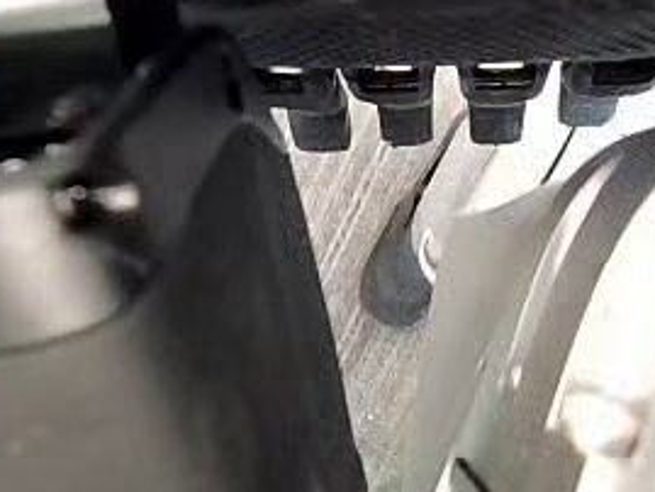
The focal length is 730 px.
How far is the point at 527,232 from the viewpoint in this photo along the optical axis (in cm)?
11.1

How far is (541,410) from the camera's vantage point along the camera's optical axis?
0.069 m

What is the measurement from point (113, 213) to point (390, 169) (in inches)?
23.25

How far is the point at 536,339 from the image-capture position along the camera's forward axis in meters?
0.077

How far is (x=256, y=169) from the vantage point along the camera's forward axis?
6.4 centimetres

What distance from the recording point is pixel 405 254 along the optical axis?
2.049ft

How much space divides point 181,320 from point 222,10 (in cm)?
3.4

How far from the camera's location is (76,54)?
0.054 m

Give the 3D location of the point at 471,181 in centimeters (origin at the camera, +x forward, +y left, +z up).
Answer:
(60.9, -12.0, 5.4)

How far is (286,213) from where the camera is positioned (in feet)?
0.227

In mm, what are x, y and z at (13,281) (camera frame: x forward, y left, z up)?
(45, 17, -2)

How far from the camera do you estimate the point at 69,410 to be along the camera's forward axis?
0.159ft

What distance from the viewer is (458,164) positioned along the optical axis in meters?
0.611

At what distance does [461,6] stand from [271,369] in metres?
0.033

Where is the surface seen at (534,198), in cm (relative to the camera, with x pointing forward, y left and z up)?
(12.4, -3.6, 0.8)

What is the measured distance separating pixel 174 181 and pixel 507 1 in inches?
1.18
